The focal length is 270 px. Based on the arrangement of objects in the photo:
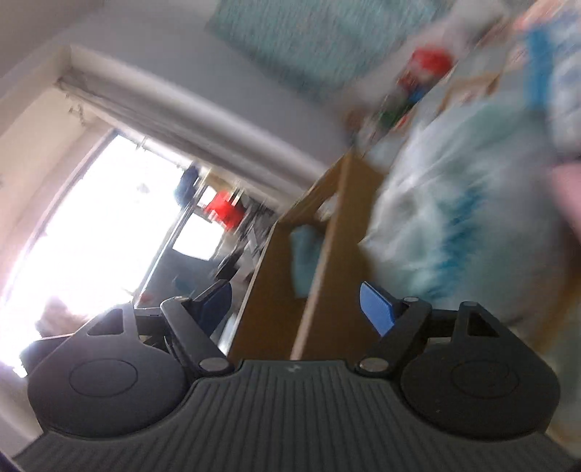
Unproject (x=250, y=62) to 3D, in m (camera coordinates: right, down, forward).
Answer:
(-0.309, -1.158, 1.707)

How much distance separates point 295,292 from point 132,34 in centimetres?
208.5

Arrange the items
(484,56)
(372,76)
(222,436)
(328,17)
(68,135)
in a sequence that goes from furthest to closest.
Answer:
(68,135), (372,76), (328,17), (484,56), (222,436)

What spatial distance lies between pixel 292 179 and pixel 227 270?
37.26 inches

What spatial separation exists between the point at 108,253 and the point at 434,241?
2965mm

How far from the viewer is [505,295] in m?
0.151

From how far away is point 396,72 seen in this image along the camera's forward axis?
4.837ft

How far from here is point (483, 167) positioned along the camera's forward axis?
17.1cm

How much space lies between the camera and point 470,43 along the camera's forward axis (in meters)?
1.035

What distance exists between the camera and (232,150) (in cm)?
163.9

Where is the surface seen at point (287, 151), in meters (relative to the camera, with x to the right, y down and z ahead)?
(-0.037, -0.430, 1.618)

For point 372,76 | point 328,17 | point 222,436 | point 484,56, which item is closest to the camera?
point 222,436

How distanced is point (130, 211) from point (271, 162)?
185.5cm

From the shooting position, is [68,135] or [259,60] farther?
[68,135]

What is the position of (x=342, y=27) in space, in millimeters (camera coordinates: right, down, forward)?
(304, -1199, 1333)

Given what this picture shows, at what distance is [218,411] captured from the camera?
4.4 cm

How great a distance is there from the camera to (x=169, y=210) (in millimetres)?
2754

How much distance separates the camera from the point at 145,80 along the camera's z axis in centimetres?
138.7

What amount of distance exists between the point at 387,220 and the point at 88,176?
10.834 ft

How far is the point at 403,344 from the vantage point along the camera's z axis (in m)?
0.065

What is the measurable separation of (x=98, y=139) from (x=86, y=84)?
127.9 cm

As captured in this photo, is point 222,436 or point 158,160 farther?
point 158,160
